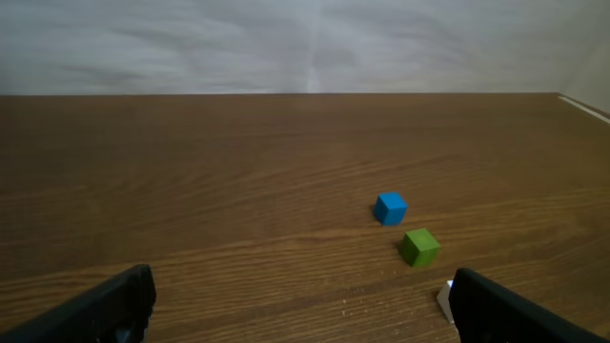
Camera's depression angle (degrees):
36°
